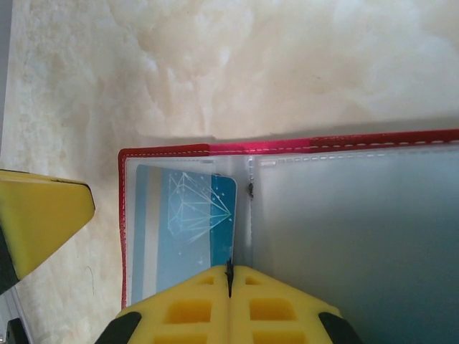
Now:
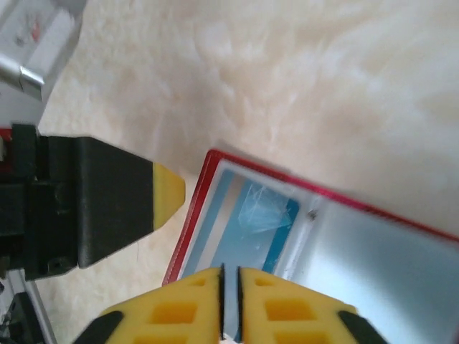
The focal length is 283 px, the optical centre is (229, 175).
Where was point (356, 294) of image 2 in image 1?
out of view
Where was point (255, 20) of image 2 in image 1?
out of view
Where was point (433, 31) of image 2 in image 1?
out of view
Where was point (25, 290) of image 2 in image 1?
[16, 318]
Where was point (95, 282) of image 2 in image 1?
[64, 314]
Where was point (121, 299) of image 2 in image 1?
[87, 338]
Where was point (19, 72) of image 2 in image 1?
moved
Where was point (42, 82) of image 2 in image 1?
moved
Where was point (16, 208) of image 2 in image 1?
out of view
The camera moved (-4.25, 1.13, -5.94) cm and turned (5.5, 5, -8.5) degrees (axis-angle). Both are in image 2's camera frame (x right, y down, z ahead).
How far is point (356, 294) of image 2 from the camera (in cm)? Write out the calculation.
Same point in image 1: out of view, so can't triangulate
Estimated depth: about 12.9 cm
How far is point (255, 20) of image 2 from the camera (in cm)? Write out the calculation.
Same point in image 1: out of view, so can't triangulate
Estimated depth: about 19.2 cm
